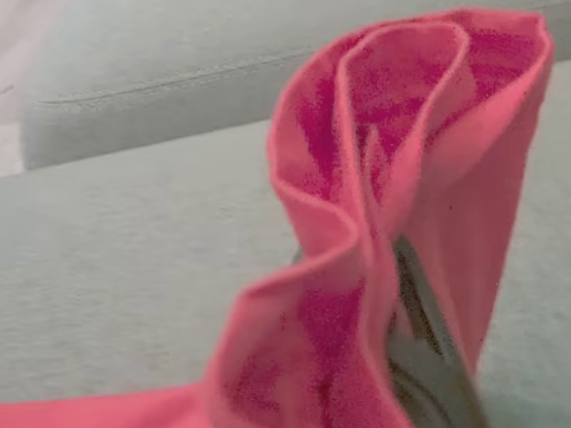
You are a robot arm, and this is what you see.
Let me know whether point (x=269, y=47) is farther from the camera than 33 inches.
No.
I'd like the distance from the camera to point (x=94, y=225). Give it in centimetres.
It's about 30.5 centimetres away.
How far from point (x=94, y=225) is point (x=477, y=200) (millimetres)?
My estimate is 219 millimetres.
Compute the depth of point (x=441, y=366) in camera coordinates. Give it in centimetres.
7.6 centimetres from the camera.
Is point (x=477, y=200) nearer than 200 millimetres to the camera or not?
Yes.
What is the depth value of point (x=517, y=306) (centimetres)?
About 20.7 centimetres from the camera.
